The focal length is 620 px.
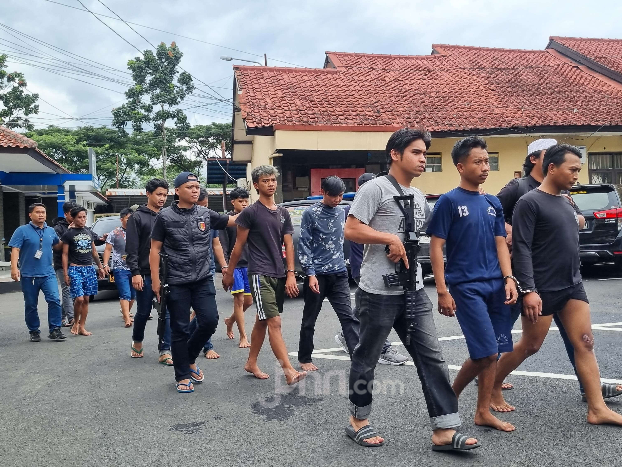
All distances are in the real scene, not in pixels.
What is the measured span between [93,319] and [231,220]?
4.81 meters

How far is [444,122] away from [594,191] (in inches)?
275

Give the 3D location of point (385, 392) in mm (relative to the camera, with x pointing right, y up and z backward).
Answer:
(566, -1197, -4676)

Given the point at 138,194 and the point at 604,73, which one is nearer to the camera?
the point at 604,73

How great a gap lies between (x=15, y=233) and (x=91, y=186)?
15.5m

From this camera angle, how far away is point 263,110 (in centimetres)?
1677

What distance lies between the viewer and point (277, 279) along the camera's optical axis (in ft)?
17.5

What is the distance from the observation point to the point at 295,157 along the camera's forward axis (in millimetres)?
17256

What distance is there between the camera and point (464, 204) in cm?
358

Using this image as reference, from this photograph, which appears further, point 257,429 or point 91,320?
point 91,320

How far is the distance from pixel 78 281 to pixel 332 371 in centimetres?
424

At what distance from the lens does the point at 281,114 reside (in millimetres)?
16454

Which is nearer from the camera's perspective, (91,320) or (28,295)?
(28,295)

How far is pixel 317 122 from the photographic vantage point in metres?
16.3

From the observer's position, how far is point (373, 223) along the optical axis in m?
3.54

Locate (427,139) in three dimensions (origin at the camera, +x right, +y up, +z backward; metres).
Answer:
(0.67, 0.54, -3.55)

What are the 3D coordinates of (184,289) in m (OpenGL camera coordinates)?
(-1.05, -0.47, -5.21)

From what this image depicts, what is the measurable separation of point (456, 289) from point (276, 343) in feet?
6.53

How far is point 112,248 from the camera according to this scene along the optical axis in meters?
8.96

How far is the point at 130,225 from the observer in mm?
6325

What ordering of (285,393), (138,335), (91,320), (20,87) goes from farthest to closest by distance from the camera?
(20,87) > (91,320) > (138,335) > (285,393)

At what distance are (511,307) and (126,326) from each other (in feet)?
20.0

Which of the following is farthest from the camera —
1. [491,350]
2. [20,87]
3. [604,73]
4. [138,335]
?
[20,87]
